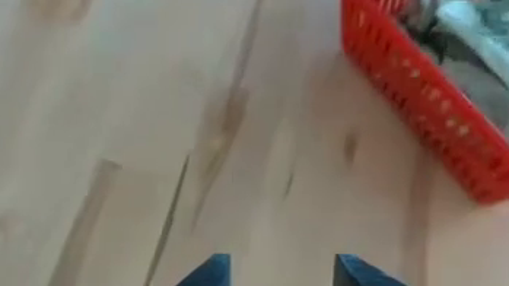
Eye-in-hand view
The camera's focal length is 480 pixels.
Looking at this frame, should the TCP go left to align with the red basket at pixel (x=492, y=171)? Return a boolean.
false
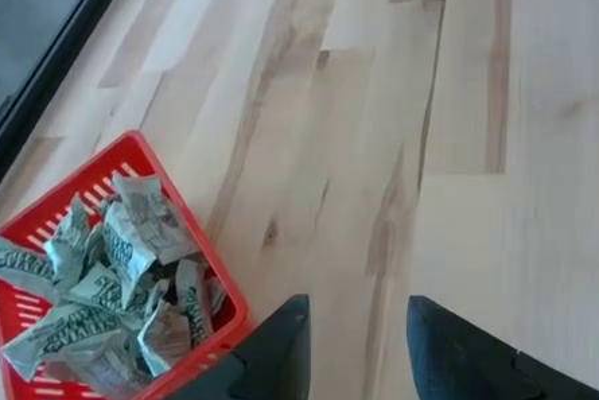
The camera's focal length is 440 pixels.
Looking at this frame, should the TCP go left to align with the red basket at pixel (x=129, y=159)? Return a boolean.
true
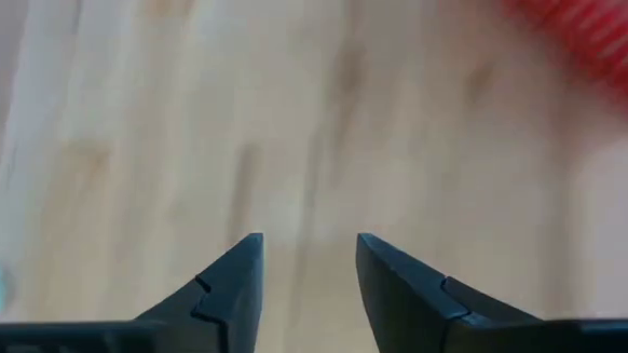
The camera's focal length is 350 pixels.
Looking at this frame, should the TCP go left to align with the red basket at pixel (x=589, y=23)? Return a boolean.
false
